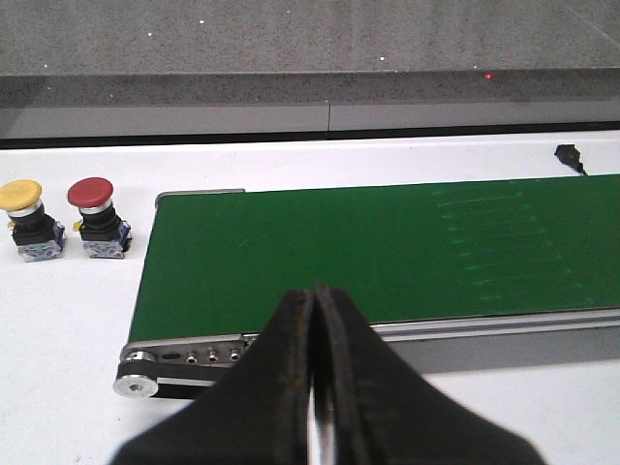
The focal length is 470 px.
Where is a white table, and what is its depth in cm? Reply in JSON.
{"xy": [68, 321], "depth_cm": 41.0}
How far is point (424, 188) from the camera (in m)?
0.441
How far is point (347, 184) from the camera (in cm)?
55.3
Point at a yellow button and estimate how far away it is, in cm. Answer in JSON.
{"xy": [24, 197], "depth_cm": 41.6}
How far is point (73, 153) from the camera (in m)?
0.589
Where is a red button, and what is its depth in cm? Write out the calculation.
Location: (92, 194)
Edges: (67, 193), (112, 193)
Size in the image = 112 − 67 = 45 px
Real size ≈ 3.9 cm
Depth = focal length × real size ÷ size in the image = 470 × 3.9 ÷ 45 = 40.7 cm
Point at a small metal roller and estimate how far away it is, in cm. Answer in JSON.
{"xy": [137, 387], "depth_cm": 30.4}
